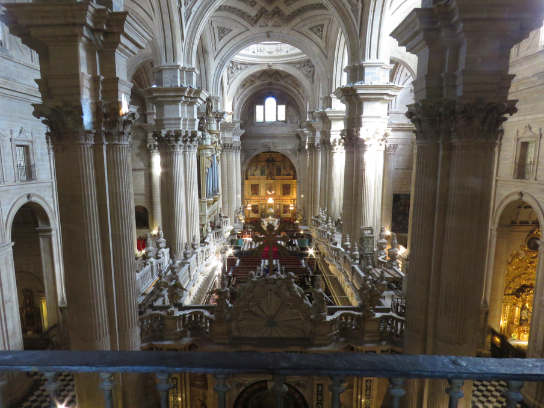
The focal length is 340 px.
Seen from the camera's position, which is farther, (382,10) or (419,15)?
(382,10)

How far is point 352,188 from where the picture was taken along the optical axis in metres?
10.9

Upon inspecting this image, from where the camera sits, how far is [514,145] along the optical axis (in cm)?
973

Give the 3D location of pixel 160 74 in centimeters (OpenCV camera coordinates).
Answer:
(-354, -410, 1056)

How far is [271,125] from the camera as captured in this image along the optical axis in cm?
3092

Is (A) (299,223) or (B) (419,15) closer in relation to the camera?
(B) (419,15)

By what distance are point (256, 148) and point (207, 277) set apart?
19.8 meters

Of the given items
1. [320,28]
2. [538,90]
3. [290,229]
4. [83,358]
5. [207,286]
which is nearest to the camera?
[83,358]

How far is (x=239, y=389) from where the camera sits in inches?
270

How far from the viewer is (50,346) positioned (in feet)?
33.1

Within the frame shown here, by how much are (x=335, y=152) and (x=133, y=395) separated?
12.7 meters

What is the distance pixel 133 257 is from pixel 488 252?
1040 centimetres

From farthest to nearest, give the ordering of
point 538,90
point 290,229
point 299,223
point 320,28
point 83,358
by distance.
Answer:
point 290,229
point 299,223
point 320,28
point 538,90
point 83,358

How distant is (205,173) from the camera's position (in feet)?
48.2

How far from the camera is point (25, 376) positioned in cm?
866

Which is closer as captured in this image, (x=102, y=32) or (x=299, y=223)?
(x=102, y=32)

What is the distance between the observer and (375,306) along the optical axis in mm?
7304

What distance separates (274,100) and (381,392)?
2710 centimetres

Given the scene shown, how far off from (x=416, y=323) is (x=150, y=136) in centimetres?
1712

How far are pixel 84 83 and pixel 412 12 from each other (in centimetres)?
485

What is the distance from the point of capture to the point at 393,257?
10.2 meters

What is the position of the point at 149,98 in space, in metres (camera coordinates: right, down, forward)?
(-4.01, -3.45, 10.91)

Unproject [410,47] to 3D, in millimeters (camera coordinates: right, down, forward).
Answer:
(2284, -2588, 5676)
